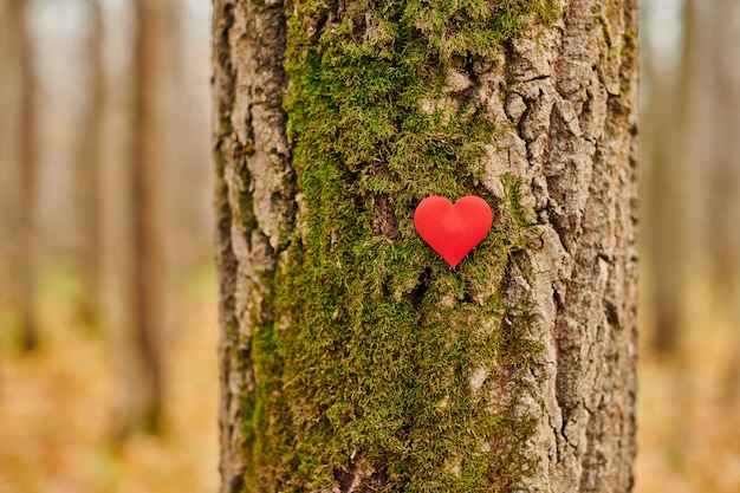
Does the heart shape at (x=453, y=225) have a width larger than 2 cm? Yes
